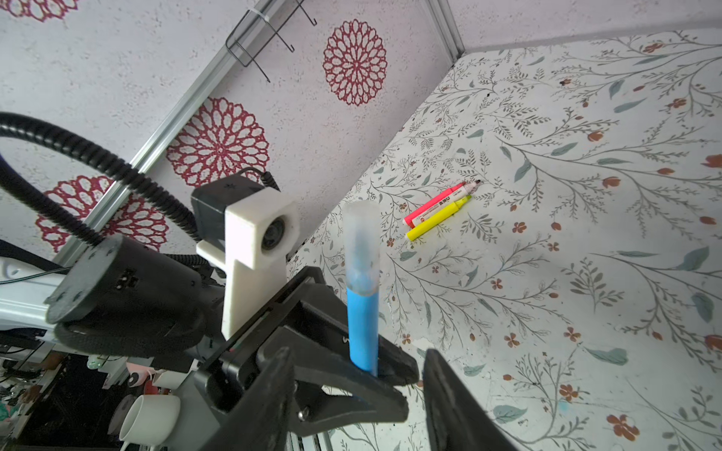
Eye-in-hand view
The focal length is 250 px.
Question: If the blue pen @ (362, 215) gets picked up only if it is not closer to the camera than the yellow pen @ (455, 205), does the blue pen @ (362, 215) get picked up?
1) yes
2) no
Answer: 2) no

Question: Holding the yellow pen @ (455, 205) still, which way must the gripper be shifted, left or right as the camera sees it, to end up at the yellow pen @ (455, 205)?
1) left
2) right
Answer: 2) right

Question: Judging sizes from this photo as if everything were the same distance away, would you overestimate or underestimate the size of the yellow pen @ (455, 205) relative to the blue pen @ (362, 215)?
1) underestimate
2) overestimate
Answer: 1) underestimate

